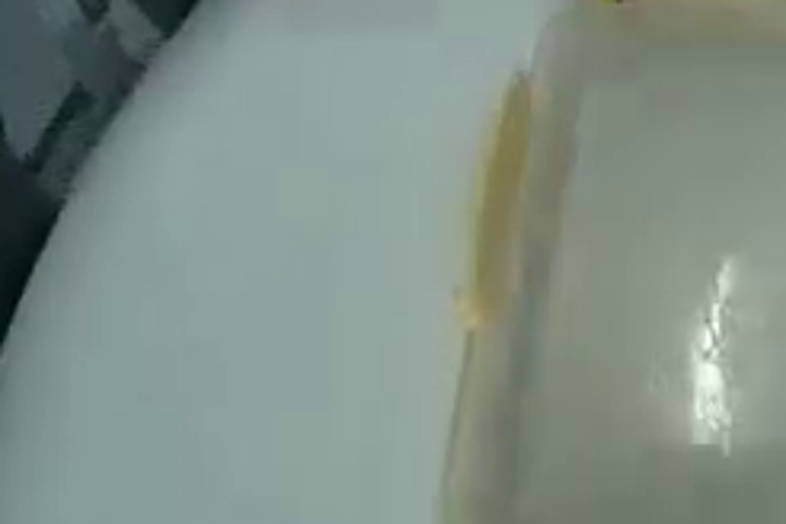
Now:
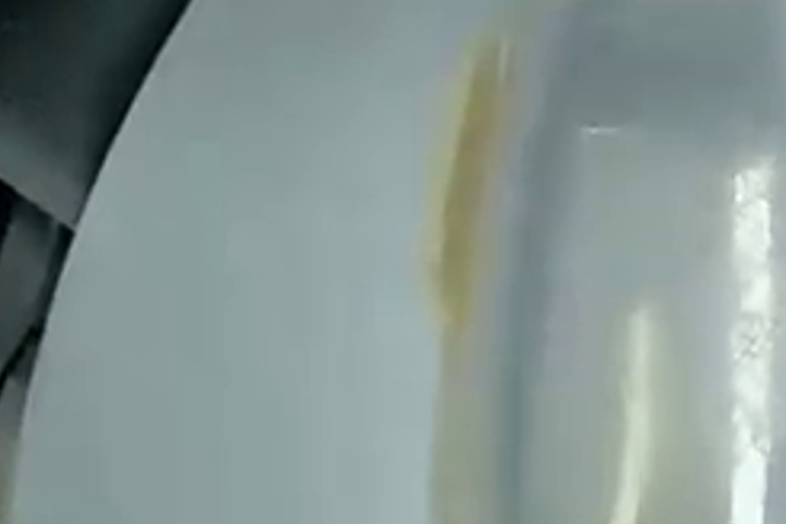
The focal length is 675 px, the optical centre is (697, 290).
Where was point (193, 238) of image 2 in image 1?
out of view
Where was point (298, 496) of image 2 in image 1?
out of view
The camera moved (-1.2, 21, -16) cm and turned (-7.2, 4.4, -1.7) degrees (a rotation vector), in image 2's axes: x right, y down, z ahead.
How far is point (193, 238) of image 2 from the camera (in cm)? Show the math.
In image 1: out of view, so can't triangulate
Depth ≈ 21.8 cm
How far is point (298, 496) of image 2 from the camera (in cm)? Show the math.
In image 1: out of view, so can't triangulate
Depth ≈ 18.6 cm
